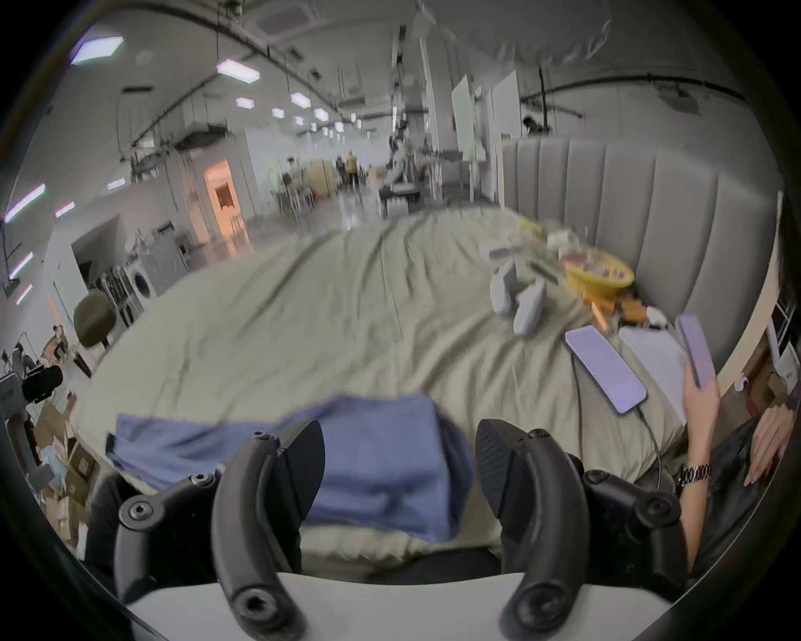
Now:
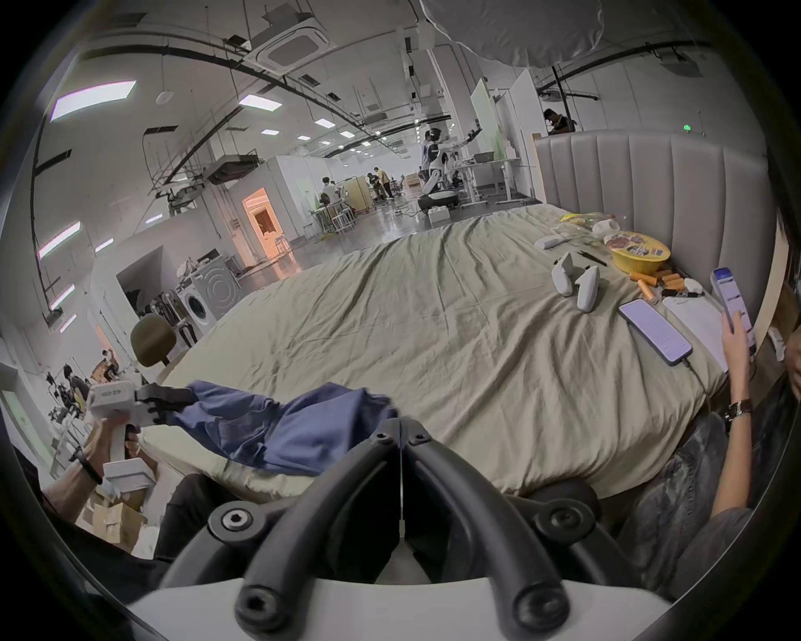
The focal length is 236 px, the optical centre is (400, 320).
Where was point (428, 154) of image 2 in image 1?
[392, 143]
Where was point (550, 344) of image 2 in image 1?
[470, 375]
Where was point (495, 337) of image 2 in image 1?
[405, 359]
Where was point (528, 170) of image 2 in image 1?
[495, 173]
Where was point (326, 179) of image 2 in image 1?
[291, 159]
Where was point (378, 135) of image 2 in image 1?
[353, 120]
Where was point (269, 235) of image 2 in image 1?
[227, 211]
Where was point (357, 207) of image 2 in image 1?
[319, 191]
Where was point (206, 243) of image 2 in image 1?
[163, 214]
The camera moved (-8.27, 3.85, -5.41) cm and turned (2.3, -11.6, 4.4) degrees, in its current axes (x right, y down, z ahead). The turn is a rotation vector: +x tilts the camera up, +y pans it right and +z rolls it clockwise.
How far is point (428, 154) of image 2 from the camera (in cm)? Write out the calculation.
In image 1: (392, 143)
Lens distortion: too large to triangulate
Estimated depth: about 336.9 cm
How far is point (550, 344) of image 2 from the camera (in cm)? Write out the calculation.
In image 1: (470, 375)
Lens distortion: too large to triangulate
Estimated depth: about 33.4 cm
